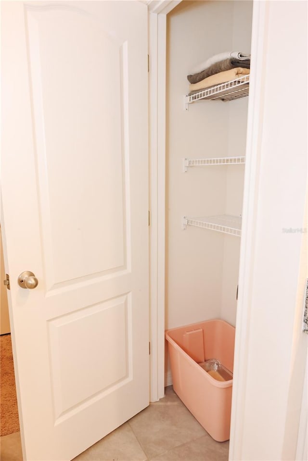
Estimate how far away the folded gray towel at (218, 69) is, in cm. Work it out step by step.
Endpoints: (187, 77), (250, 60)
Physical size ≈ 30.7 cm
Size in pixels = √((250 − 187)² + (77 − 60)²) = 65 px
Focal length ≈ 310 px
Depth = focal length × physical size ÷ size in pixels = 310 × 30.7 ÷ 65 = 146.4 cm
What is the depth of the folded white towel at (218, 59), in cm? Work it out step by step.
Endpoints: (190, 72), (250, 56)
Physical size ≈ 30.5 cm
Size in pixels = √((250 − 190)² + (72 − 56)²) = 62 px
Depth = focal length × physical size ÷ size in pixels = 310 × 30.5 ÷ 62 = 152.5 cm
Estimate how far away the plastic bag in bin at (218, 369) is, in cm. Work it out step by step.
Endpoints: (205, 361), (228, 380)
Physical size ≈ 19.4 cm
Size in pixels = √((228 − 205)² + (380 − 361)²) = 30 px
Depth = focal length × physical size ÷ size in pixels = 310 × 19.4 ÷ 30 = 200.5 cm
